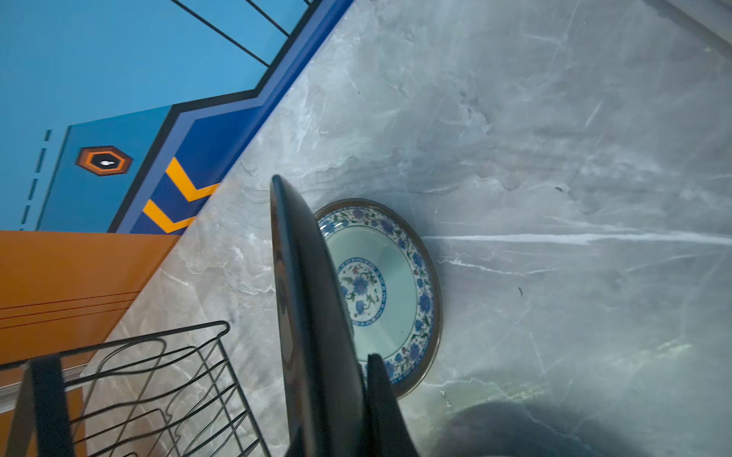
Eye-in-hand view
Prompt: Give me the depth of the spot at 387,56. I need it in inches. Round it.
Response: 9

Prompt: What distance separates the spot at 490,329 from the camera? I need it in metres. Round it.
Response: 0.17

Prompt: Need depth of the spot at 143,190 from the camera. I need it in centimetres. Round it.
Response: 34

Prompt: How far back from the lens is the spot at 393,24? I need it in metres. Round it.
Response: 0.22

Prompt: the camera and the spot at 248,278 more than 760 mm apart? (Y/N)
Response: N

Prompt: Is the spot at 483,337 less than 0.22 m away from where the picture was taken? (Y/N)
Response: Y

